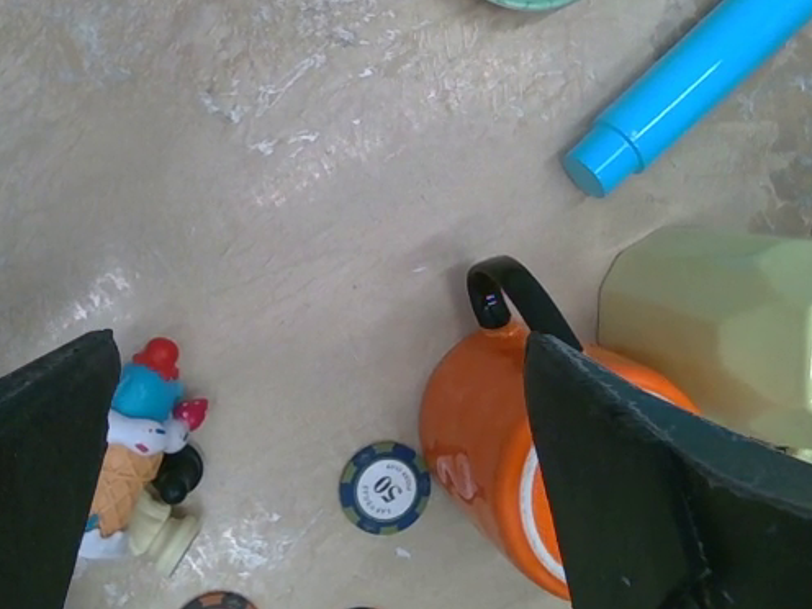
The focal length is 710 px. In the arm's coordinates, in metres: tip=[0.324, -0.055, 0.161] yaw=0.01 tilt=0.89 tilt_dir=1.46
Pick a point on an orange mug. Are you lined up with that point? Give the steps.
Orange mug: pixel (475, 423)
Spot straight below the gripper: (281, 302)
Error right in the image ≈ 0.068 m
Error up in the image ≈ -0.042 m
Image right, in the arm's axes = (cos(yaw), sin(yaw)) = (cos(0.01), sin(0.01)) = (1.000, 0.010)
Image up, in the arm's axes = (-sin(yaw), cos(yaw)) = (-0.010, 1.000)
Move = error right · image right + error up · image up = 0.068 · (1.000, 0.010) + (-0.042) · (-0.010, 1.000) = (0.068, -0.041) m
Goal = tip + move = (0.324, -0.055) + (0.068, -0.041) = (0.392, -0.096) m
Length of the move = √(0.068² + (-0.041)²) = 0.079 m
Lined up (within 0.02 m)? 0.079 ≥ 0.02, so no
